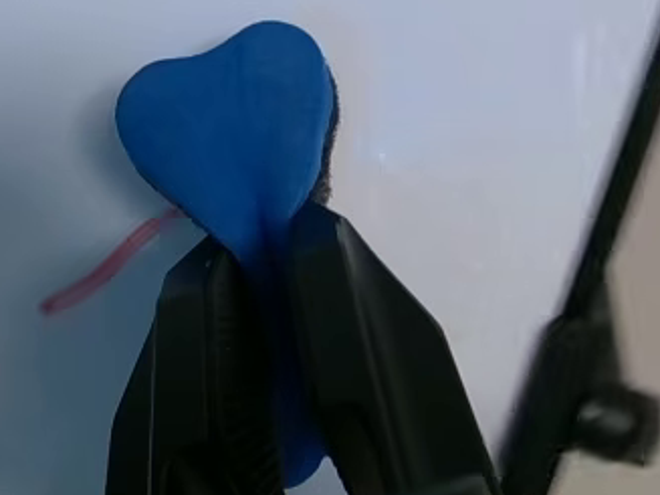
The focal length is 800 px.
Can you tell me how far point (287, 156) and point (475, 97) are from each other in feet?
0.151

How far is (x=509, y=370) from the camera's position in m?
0.160

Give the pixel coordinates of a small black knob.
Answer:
[612,415]

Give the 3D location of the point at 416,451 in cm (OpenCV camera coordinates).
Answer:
(0.9, 2.0, 8.3)

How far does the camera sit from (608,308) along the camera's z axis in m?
0.158

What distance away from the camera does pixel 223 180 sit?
4.84 inches

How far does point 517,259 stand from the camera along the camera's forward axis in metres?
0.156

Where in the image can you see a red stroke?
(99,271)

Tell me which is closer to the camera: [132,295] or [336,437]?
[336,437]

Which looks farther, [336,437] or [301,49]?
[301,49]

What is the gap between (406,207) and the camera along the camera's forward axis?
157mm

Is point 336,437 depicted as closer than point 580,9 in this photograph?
Yes

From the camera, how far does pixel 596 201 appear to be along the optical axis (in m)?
0.153

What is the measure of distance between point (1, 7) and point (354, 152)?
0.082 metres

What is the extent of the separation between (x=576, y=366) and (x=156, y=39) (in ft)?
0.342

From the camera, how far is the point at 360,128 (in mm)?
155

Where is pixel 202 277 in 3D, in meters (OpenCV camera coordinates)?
(-0.018, 0.004, 0.113)

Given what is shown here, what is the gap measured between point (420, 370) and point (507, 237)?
68 millimetres

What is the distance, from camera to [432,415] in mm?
88
